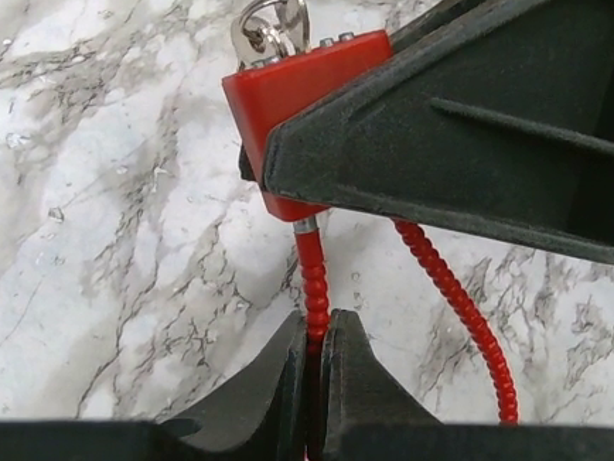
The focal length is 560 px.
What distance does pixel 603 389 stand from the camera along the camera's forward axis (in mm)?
361

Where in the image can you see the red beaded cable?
[313, 279]

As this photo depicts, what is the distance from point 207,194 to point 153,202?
30 millimetres

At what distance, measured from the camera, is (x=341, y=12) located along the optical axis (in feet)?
1.325

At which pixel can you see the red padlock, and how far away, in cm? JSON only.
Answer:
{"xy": [300, 85], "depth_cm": 11.0}

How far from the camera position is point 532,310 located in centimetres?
36.5

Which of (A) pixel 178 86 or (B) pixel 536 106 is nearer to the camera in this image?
(B) pixel 536 106

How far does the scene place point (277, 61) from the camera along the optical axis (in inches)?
4.36

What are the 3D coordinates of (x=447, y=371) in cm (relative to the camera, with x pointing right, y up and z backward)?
(8.6, -8.6, -32.9)

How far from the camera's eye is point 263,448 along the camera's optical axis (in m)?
0.060

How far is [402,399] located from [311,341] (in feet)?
0.124

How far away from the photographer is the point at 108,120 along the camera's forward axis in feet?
1.047

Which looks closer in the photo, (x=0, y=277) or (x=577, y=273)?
(x=0, y=277)

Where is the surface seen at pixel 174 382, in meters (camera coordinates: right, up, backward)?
(-0.066, -0.077, -0.280)

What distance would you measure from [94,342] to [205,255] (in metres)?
0.072

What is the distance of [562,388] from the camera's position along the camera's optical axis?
35.1cm

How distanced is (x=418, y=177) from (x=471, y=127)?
0.016m

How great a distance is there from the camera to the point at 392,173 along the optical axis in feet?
0.372

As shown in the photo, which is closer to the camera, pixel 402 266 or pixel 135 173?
pixel 135 173
